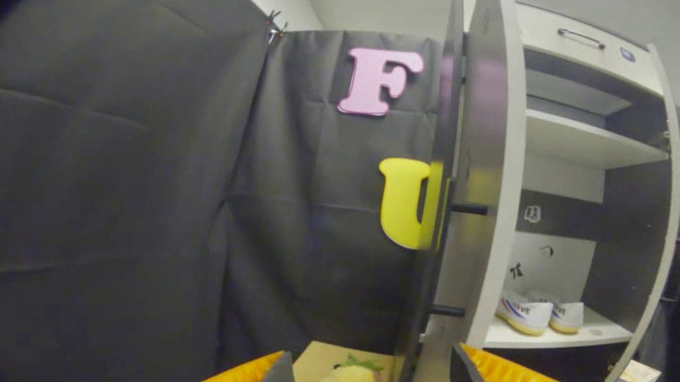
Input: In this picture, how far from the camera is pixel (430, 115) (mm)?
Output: 957mm
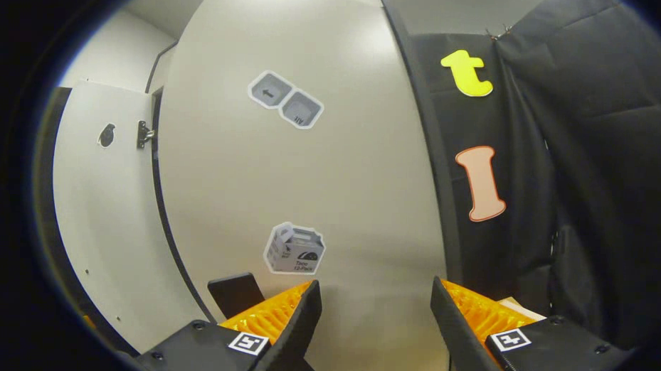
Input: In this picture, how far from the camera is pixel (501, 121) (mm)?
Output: 659mm
